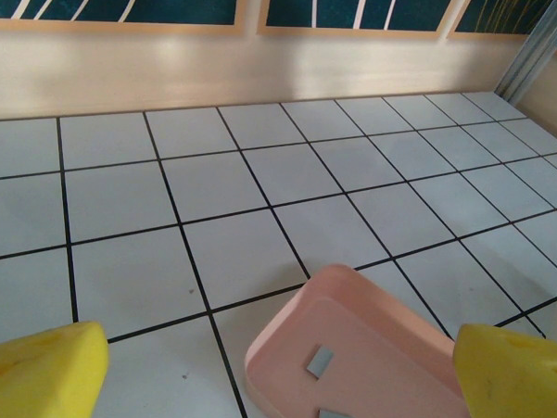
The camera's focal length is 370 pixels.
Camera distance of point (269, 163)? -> About 18.0 inches from the camera.
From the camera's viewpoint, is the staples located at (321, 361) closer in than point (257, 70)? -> yep
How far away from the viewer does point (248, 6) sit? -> That's 17.5 inches.
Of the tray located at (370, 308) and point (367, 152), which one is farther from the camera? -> Probably point (367, 152).
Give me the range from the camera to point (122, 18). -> Close to 15.6 inches.
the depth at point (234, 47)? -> Roughly 18.6 inches.
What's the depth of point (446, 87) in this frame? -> Maybe 27.9 inches.
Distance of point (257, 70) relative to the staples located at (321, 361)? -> Straight line: 15.3 inches.
